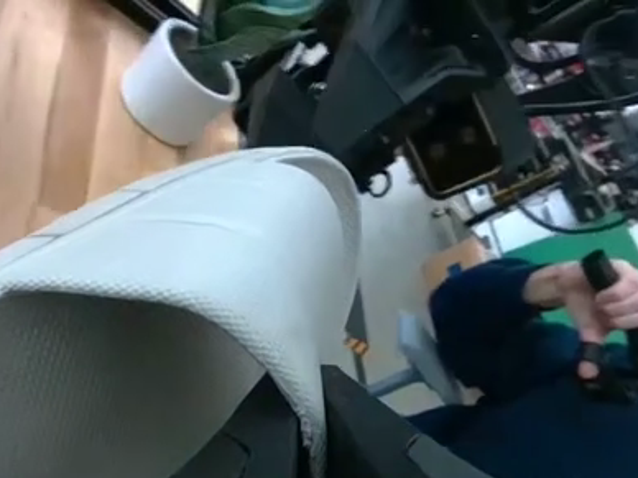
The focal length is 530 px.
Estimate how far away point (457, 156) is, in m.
0.227
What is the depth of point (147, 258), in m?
0.091
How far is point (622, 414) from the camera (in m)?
0.799
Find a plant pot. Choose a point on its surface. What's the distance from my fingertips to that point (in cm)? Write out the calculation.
Where the fingertips would meet: pixel (314, 393), depth ≈ 11.0 cm
Plant pot: pixel (175, 104), depth ≈ 50.5 cm
Forward = object depth - fingertip depth = 50.5 - 11.0 = 39.5 cm
Right of the fingertips ≈ -9.6 cm
Down from the fingertips ≈ -20.6 cm
Total distance = √(forward² + right² + down²) = √(39.5² + (-9.6)² + (-20.6)²) = 45.6 cm
